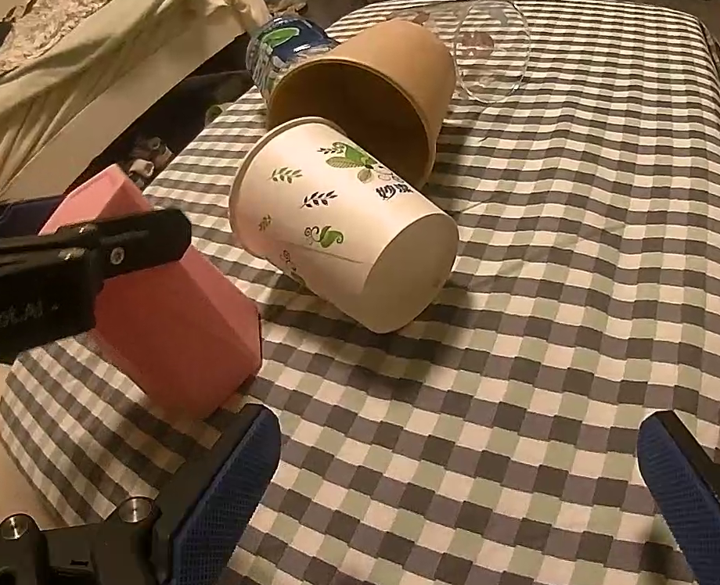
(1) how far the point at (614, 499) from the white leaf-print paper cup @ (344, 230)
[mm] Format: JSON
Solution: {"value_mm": 125}
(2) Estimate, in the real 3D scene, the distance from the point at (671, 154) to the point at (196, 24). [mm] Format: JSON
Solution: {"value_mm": 1509}
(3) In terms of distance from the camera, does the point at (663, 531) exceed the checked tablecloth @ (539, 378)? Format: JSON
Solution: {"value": false}
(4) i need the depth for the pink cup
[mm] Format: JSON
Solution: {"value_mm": 168}
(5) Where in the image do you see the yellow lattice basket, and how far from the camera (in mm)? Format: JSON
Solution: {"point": null, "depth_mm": null}
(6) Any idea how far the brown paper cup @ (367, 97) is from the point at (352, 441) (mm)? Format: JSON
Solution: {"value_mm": 185}
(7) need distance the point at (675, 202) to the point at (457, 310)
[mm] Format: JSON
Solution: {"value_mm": 117}
